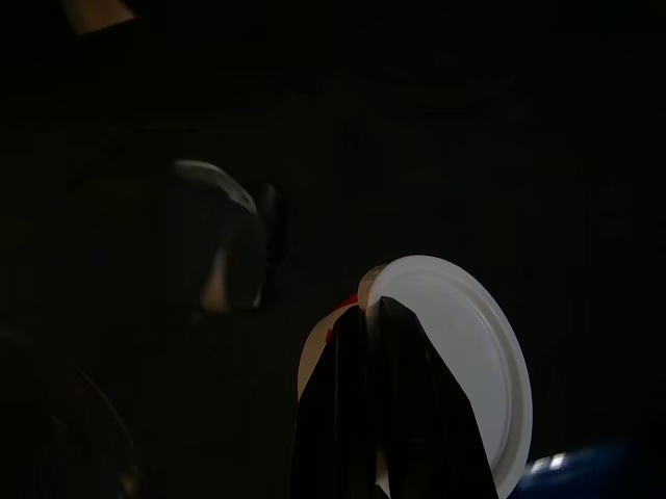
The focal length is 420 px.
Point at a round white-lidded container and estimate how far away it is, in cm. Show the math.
Pixel: (467, 365)
Edges: (392, 263), (530, 441)
Span in the image = √((530 - 392)² + (441 - 263)²) = 225 px
Real span ≈ 6.9 cm
Depth = focal length × real span / span in the image = 420 × 6.9 / 225 = 12.9 cm
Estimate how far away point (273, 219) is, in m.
0.612
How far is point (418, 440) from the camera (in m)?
0.069
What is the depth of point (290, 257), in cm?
61.7
